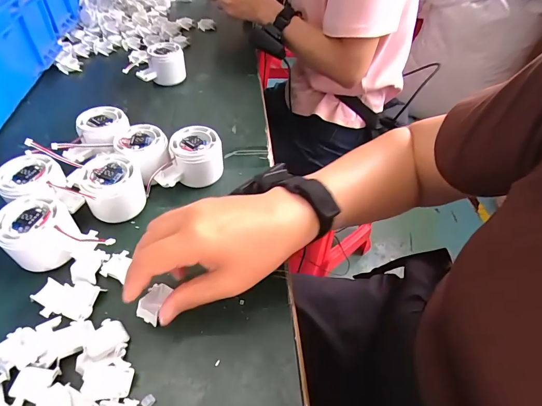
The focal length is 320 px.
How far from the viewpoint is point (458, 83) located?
1.557 metres

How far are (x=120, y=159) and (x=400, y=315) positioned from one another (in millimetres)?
371

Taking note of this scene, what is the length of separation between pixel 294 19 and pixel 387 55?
0.194 meters

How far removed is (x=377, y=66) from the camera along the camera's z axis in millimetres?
649

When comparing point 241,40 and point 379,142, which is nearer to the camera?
point 379,142

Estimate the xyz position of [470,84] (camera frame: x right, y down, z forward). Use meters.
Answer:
(0.939, -0.563, 1.583)

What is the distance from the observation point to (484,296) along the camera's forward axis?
0.804 feet

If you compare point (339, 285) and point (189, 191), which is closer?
point (189, 191)

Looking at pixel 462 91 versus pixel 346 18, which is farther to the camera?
pixel 462 91

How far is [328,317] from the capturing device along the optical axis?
1.402 feet

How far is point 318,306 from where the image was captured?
0.431m

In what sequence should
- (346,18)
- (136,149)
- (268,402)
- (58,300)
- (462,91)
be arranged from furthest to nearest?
(462,91)
(346,18)
(136,149)
(58,300)
(268,402)

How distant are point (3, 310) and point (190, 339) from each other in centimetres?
16.4

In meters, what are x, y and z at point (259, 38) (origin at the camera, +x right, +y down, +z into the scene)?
(-0.022, -0.288, 0.564)

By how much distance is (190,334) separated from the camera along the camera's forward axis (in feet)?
0.876

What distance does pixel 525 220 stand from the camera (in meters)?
0.212

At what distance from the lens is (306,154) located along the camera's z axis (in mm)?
767

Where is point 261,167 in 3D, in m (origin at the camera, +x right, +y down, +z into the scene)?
(-0.013, -0.045, 0.406)

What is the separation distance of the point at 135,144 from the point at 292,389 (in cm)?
28.8

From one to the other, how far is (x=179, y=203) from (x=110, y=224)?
75 millimetres

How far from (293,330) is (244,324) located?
0.043 meters

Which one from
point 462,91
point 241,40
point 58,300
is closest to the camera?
point 58,300

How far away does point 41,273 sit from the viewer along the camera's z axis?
288 millimetres
